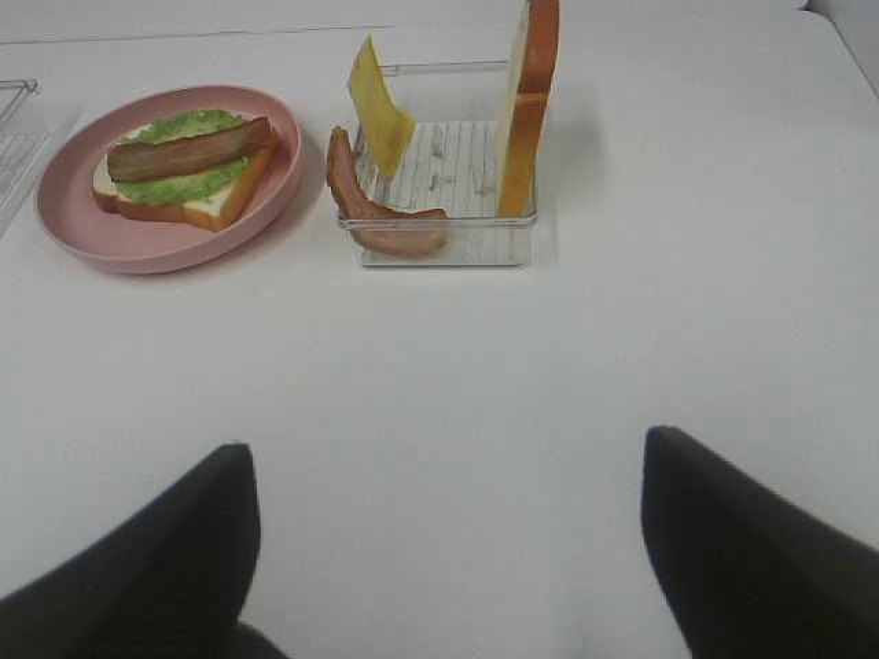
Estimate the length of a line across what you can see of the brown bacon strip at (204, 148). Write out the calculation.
Actual size: about 12.0 cm
Edge pixels: (109, 167), (269, 136)
Apparent size = sqrt((269 - 109)^2 + (167 - 136)^2) = 163 px
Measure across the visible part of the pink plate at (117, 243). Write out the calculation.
Actual size: about 19.7 cm
Edge pixels: (41, 224), (300, 137)
Apparent size = sqrt((300 - 41)^2 + (224 - 137)^2) = 273 px
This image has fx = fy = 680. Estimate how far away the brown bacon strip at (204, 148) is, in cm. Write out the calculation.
Distance = focal length * actual size / apparent size = 680 * 12.0 / 163 = 50.1 cm
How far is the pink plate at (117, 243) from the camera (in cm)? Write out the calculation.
Distance = focal length * actual size / apparent size = 680 * 19.7 / 273 = 49.1 cm
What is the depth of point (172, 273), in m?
0.49
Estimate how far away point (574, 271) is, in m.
0.47
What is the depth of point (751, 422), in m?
0.38
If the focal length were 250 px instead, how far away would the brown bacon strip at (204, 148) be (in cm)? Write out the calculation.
Distance = focal length * actual size / apparent size = 250 * 12.0 / 163 = 18.4 cm
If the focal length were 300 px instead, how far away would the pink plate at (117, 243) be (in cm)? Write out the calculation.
Distance = focal length * actual size / apparent size = 300 * 19.7 / 273 = 21.6 cm
